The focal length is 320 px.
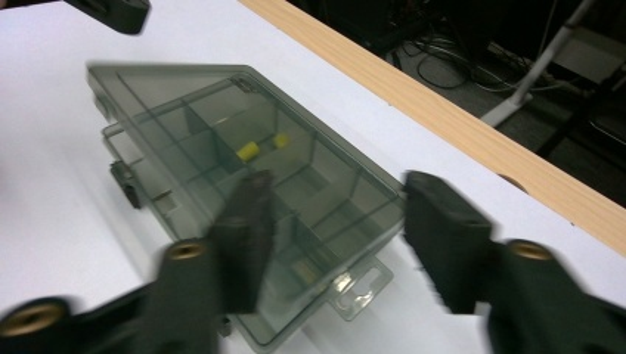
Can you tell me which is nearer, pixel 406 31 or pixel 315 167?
pixel 315 167

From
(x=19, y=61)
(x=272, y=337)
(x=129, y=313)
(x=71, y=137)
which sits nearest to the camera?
(x=129, y=313)

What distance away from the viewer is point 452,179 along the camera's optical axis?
0.295 meters

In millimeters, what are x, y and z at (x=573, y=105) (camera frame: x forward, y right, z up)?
(1549, 1271, 346)

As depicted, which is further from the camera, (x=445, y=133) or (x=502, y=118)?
(x=502, y=118)

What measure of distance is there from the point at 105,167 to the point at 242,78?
0.138m

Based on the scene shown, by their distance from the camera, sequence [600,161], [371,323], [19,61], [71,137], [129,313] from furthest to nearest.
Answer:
[600,161], [19,61], [71,137], [371,323], [129,313]

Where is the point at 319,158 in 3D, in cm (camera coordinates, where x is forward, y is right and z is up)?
(27.4, 0.6, 1.5)

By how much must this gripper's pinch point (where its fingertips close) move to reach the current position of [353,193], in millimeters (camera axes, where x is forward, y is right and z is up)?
(145, 24, -7)

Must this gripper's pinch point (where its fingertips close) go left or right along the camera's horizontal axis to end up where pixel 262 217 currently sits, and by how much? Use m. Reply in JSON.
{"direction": "left", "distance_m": 0.022}

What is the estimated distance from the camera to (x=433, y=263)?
83mm

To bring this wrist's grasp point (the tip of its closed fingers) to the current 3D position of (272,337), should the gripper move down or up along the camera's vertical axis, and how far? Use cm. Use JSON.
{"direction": "down", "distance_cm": 7.2}

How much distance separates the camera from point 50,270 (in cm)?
20.8

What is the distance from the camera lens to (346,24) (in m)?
1.585

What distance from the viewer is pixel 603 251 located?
258 millimetres

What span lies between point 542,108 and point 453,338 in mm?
1698

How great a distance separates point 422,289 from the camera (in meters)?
0.226

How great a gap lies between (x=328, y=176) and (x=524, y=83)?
149.0 cm

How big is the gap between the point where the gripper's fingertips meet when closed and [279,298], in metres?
0.084

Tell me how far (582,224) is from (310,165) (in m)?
0.269

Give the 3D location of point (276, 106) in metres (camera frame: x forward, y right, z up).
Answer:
(0.281, -0.031, 0.061)

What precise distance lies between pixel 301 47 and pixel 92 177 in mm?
283

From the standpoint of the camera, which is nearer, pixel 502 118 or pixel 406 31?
pixel 502 118

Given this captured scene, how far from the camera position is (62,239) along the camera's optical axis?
221mm

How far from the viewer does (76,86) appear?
0.322 meters

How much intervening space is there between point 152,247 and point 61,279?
0.056 metres

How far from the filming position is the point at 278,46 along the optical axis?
1.352 ft
